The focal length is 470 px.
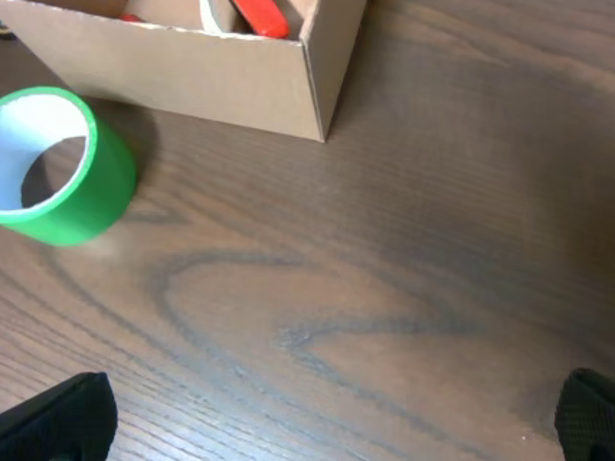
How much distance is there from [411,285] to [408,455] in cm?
9.4

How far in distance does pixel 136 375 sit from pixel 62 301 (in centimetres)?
7.0

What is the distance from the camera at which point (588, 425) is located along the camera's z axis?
0.078 metres

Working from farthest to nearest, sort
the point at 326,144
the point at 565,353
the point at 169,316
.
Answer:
the point at 326,144 > the point at 169,316 > the point at 565,353

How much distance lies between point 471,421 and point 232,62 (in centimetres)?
23.3

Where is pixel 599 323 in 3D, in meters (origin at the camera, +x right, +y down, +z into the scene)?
(0.168, 0.053, 0.257)

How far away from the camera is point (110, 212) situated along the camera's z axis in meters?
0.306

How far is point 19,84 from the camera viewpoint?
36.2 cm

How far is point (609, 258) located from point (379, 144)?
15.7 centimetres

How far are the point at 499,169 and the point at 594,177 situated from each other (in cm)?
5.9

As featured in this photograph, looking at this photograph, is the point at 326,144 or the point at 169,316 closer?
the point at 169,316

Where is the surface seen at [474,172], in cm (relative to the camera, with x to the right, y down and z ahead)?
(10.7, -3.8, 29.5)

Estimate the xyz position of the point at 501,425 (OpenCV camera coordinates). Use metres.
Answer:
(0.106, 0.107, 0.248)

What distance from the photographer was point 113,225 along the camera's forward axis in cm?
31.5

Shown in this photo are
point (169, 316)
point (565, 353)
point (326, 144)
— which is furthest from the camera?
point (326, 144)

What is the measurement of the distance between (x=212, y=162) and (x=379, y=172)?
0.113 m

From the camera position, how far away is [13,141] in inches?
12.50

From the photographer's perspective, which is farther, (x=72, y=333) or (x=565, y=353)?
(x=72, y=333)

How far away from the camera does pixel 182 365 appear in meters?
0.281

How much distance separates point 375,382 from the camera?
264mm

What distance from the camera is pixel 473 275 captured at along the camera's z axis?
0.275 metres

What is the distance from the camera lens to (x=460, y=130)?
1.001 ft

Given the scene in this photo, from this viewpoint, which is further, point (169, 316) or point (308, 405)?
point (169, 316)
